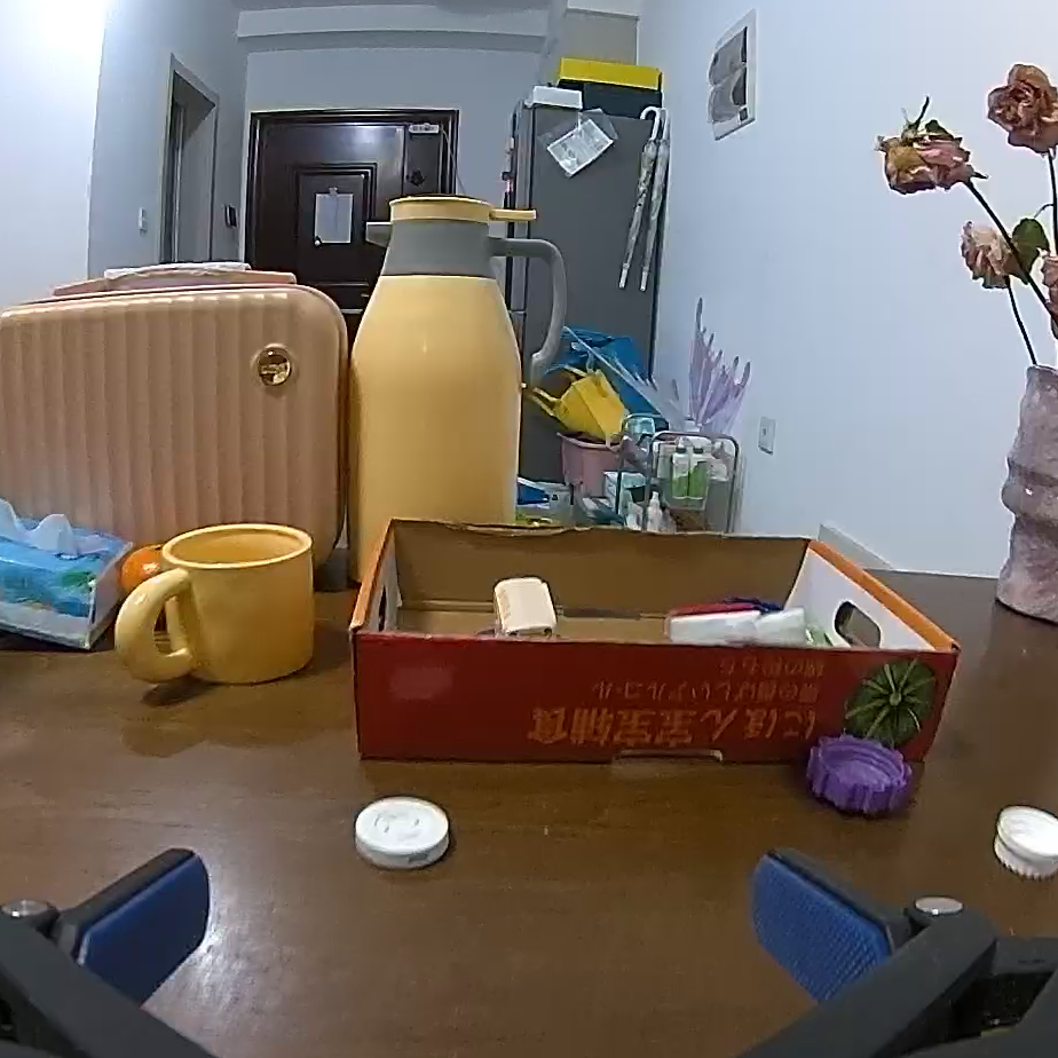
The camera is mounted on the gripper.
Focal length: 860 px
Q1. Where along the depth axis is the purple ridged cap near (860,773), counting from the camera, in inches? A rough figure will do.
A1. 16 in.

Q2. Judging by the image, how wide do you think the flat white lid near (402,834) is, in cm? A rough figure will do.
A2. 4 cm.

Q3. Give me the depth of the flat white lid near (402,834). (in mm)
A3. 359 mm.

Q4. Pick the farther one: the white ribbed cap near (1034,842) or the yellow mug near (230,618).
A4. The yellow mug.

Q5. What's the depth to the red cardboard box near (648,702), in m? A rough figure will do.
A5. 0.42 m.

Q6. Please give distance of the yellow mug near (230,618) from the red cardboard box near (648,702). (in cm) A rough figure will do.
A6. 24 cm.

